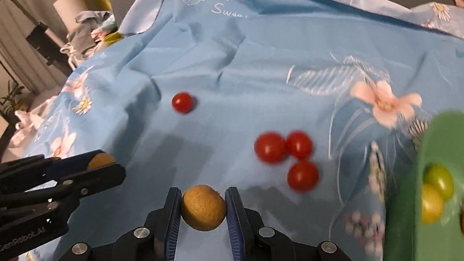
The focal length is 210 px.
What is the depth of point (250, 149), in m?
0.211
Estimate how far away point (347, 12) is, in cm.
31.9
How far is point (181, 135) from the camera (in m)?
0.251
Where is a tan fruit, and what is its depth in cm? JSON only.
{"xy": [204, 207], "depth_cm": 10.4}
